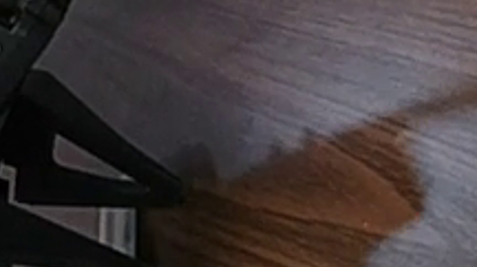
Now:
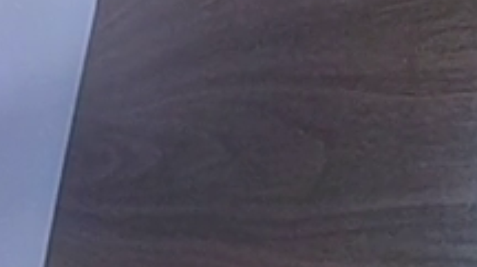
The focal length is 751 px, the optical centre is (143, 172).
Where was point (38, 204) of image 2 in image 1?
out of view
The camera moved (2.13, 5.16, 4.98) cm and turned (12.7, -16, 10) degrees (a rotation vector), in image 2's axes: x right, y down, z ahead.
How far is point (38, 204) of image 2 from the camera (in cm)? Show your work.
Match in image 1: out of view, so can't triangulate
Depth ≈ 75.4 cm
